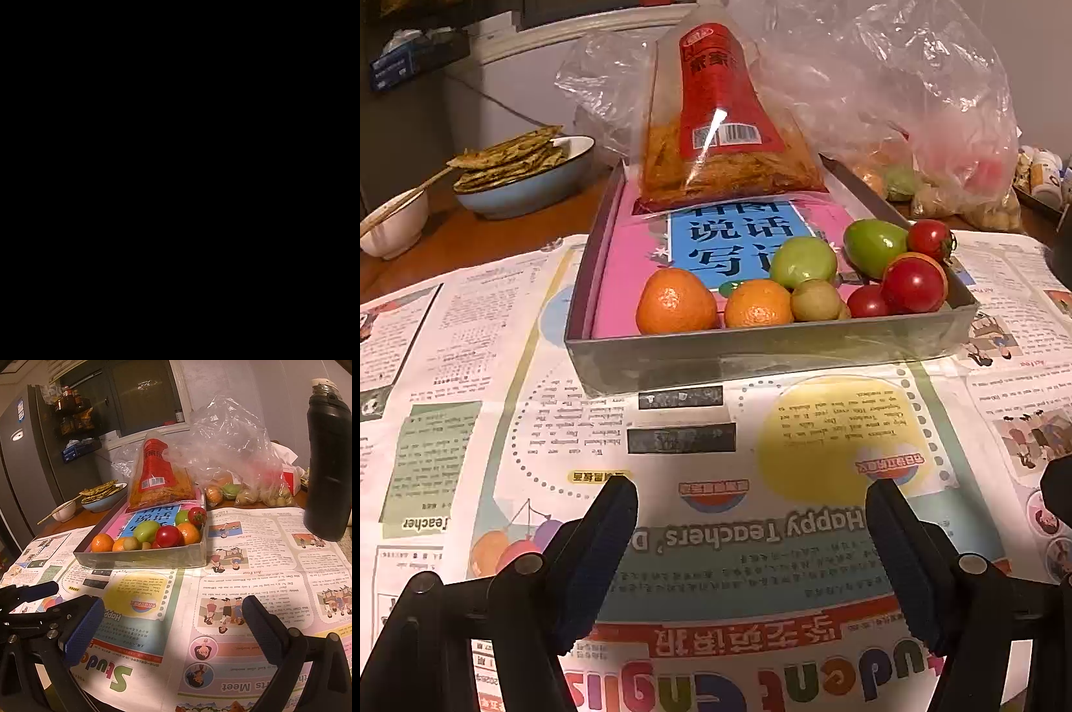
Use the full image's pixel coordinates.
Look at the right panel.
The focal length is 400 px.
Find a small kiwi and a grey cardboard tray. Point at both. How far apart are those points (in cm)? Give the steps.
Small kiwi: at (815, 299), depth ≈ 18.9 cm
Grey cardboard tray: at (763, 351), depth ≈ 19.3 cm
Offset in the image plane ≈ 3.5 cm
Depth offset = 19.3 - 18.9 = 0.4 cm
Total distance = √(offset in the image plane² + depth offset²) = √(3.5² + 0.4²) = 3.5 cm
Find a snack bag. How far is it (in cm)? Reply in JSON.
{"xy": [722, 124], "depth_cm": 29.6}
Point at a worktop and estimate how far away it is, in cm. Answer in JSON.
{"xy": [440, 389], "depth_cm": 19.4}
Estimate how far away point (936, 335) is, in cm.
20.8
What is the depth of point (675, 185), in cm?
31.5
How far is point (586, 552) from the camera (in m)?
0.08
